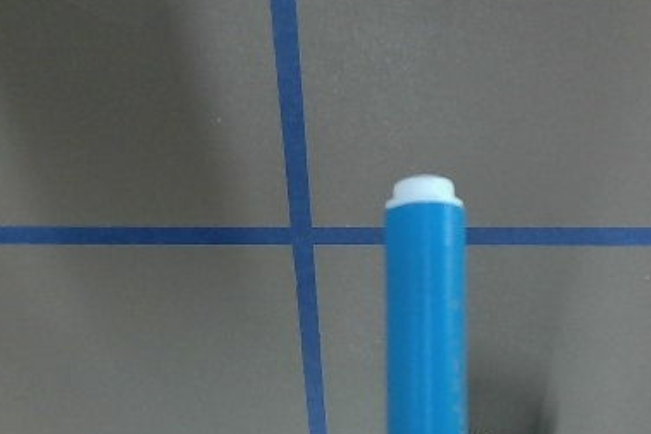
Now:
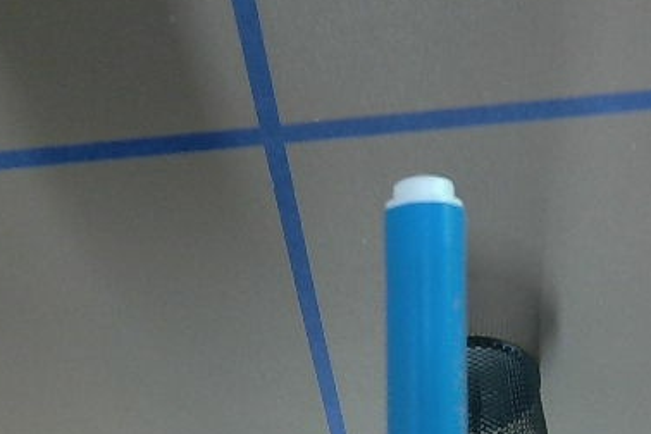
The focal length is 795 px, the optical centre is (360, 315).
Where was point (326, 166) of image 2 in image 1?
[350, 268]
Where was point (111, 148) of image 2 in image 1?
[137, 234]
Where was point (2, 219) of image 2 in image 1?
[14, 290]
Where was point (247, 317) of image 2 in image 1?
[249, 402]
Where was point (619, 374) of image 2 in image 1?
out of view
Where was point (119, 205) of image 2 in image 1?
[137, 287]
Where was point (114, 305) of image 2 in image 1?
[116, 380]
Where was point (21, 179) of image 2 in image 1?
[40, 254]
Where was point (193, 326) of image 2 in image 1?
[194, 406]
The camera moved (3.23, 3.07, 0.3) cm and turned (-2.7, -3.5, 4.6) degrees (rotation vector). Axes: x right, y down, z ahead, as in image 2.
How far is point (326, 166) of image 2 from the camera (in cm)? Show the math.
In image 1: (350, 268)
Lens distortion: small
Corrected for the turn = (350, 268) rotated by (2.7, 3.5, -4.6) degrees = (393, 229)
Shift in x = 393 - 326 = 67 px
Pixels from centre = 393 - 360 = 33 px
Depth = (focal length × move right - pixels from centre × move ahead) / shift = (795 × 3.23 - 33 × 0.3) / 67 = (2567.85 - 9.9) / 67 = 2557.95 / 67 = 38.2 cm
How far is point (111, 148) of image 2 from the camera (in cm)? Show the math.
In image 1: (137, 234)
Lens distortion: small
Corrected for the turn = (137, 234) rotated by (2.7, 3.5, -4.6) degrees = (180, 214)
Shift in x = 180 - 111 = 69 px
Pixels from centre = 180 - 360 = -180 px
Depth = (focal length × move right - pixels from centre × move ahead) / shift = (795 × 3.23 - (-180) × 0.3) / 69 = (2567.85 - (-54)) / 69 = 2621.85 / 69 = 38.0 cm
